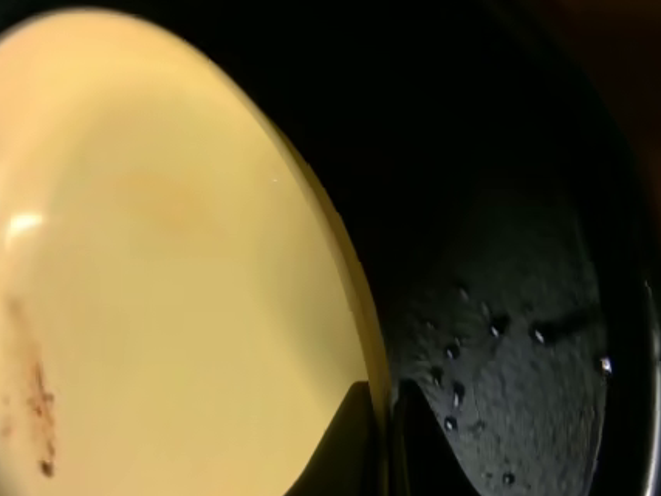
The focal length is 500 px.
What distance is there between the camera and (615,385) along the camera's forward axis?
0.155 meters

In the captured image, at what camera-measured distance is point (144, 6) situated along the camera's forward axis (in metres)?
0.197

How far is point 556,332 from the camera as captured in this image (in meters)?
0.161

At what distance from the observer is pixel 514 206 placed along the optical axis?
16.2 centimetres

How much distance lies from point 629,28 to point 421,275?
0.104 meters

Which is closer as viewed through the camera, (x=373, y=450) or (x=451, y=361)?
(x=373, y=450)

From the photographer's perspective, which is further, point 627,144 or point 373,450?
point 627,144

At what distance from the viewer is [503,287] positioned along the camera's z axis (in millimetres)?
166

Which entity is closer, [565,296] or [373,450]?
[373,450]

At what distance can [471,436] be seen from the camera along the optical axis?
174 mm

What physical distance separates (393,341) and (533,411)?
0.175ft

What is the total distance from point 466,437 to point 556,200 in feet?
0.290

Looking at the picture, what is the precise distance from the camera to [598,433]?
0.522ft

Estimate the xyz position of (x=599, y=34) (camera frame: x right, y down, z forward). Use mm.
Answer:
(87, -69, 153)

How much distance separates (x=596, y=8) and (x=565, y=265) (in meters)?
0.084

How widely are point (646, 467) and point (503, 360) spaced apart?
54 mm

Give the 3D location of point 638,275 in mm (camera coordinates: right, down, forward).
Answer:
(98, 9, 150)

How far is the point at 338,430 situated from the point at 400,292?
4.24 inches

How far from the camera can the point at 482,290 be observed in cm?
16.9

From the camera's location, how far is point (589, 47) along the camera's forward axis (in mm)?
154

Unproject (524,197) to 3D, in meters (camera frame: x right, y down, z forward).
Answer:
(0.064, -0.017, 0.161)
